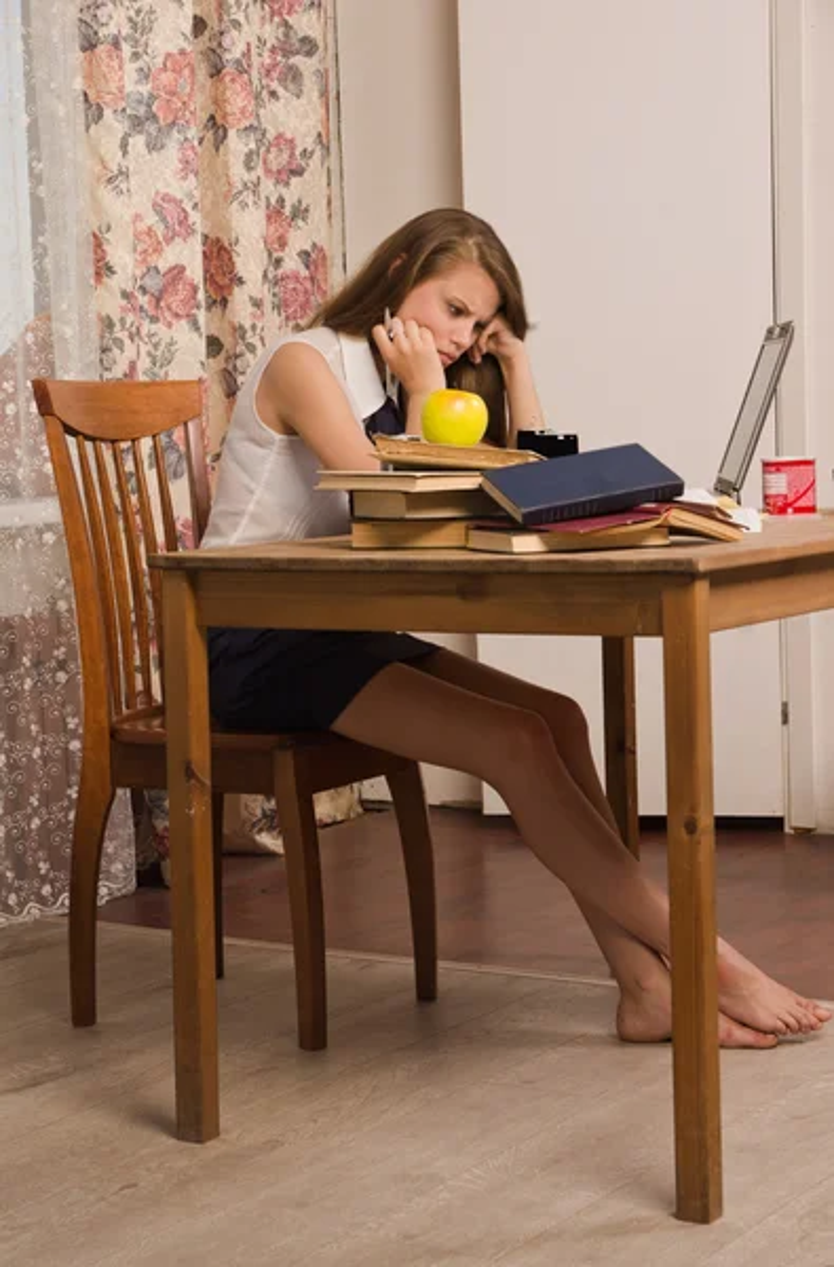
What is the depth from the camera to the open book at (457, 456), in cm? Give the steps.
Edges: (375, 451), (542, 457)
Real span parallel to the image plane ≈ 17.8 cm
Span in pixels = √((542 - 375)² + (457 - 451)²) = 167 px
Focal length ≈ 1940 px
Depth = focal length · real span / span in pixels = 1940 · 17.8 / 167 = 206.8 cm
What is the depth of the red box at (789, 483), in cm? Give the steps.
Edges: (789, 458), (789, 515)
Real span parallel to the image plane ≈ 7.5 cm
Span in pixels = 515 - 458 = 57 px
Depth = focal length · real span / span in pixels = 1940 · 7.5 / 57 = 255.3 cm
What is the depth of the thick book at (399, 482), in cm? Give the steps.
Edges: (318, 481), (482, 481)
Real span parallel to the image plane ≈ 17.0 cm
Span in pixels = 482 - 318 = 164 px
Depth = focal length · real span / span in pixels = 1940 · 17.0 / 164 = 201.1 cm
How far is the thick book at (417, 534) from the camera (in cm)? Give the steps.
Edges: (351, 534), (467, 534)
Real span parallel to the image plane ≈ 12.3 cm
Span in pixels = 467 - 351 = 116 px
Depth = focal length · real span / span in pixels = 1940 · 12.3 / 116 = 205.7 cm
